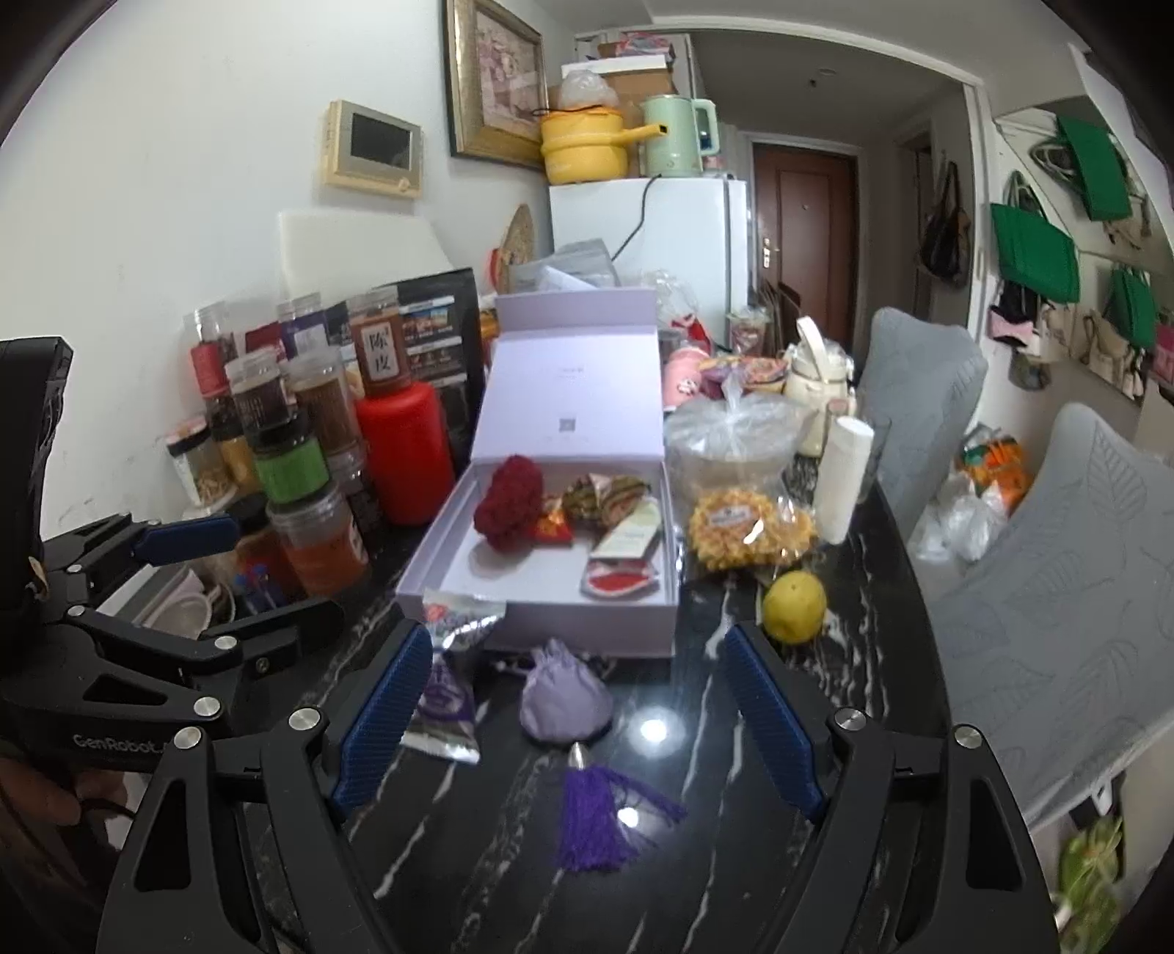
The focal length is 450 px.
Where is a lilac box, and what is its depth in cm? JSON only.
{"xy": [572, 392], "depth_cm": 54.0}
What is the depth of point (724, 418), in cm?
46.0
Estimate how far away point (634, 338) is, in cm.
57.3
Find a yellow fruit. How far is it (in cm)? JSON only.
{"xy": [797, 601], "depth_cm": 30.8}
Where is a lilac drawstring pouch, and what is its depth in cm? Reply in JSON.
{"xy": [564, 700], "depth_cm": 27.8}
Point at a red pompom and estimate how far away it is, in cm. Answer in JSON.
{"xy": [507, 514], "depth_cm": 41.4}
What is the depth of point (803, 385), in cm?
53.6
